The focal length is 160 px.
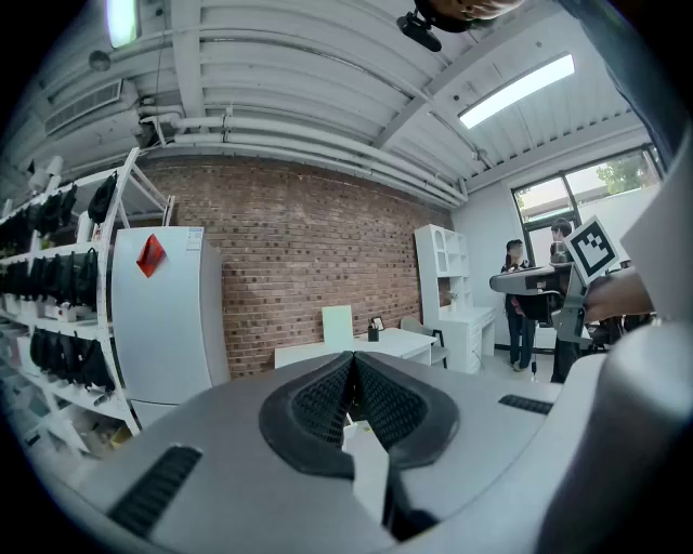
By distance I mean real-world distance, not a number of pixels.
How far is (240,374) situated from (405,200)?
270.1 cm

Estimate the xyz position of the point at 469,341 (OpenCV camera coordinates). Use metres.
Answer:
(1.227, 0.678, 1.440)

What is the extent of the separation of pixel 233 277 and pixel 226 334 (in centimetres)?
44.9

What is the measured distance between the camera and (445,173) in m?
2.22

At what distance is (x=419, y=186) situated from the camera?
2.09m

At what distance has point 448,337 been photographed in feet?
5.36

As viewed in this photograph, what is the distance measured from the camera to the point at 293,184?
1405mm

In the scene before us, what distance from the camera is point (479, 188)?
86.79 inches

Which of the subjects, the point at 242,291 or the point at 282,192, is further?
the point at 282,192

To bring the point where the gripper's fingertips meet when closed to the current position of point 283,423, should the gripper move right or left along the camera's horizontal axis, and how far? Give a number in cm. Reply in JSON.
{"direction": "left", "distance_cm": 3.4}

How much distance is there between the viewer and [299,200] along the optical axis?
4.654 feet

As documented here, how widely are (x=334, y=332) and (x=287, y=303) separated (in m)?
0.46

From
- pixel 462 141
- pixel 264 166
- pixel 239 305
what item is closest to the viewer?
pixel 239 305

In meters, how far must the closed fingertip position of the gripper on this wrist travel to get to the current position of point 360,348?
1.18

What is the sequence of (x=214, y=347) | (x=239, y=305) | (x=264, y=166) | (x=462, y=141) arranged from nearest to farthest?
(x=214, y=347)
(x=239, y=305)
(x=264, y=166)
(x=462, y=141)

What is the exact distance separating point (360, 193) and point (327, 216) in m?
0.55

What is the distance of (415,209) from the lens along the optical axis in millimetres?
2208

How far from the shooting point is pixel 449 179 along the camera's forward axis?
2.37 metres

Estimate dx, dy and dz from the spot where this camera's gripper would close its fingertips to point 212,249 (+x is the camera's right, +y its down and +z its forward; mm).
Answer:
(-817, -213, 671)

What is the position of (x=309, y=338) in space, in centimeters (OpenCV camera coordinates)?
(-37.2, 53.5, 135.2)

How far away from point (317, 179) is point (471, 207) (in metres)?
2.60

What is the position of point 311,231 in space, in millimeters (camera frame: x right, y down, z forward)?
(-373, -421, 1451)

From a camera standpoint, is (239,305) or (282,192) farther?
(282,192)

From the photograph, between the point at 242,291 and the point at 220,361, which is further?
the point at 242,291

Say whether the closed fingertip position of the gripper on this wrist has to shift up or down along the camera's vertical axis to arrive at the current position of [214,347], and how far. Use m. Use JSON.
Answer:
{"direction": "down", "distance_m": 0.352}

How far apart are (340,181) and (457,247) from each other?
1.85 m

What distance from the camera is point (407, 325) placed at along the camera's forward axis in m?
1.83
